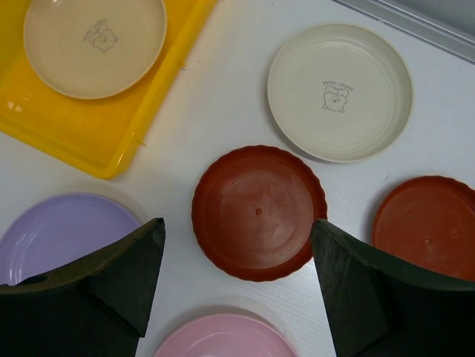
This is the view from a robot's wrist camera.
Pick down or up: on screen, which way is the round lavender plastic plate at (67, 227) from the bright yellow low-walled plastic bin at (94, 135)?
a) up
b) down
b
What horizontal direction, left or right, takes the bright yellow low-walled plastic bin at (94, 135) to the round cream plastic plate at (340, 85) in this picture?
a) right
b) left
a
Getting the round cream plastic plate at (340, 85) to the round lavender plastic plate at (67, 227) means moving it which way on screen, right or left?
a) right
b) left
b
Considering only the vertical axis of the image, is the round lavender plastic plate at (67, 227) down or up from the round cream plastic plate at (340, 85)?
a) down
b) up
a
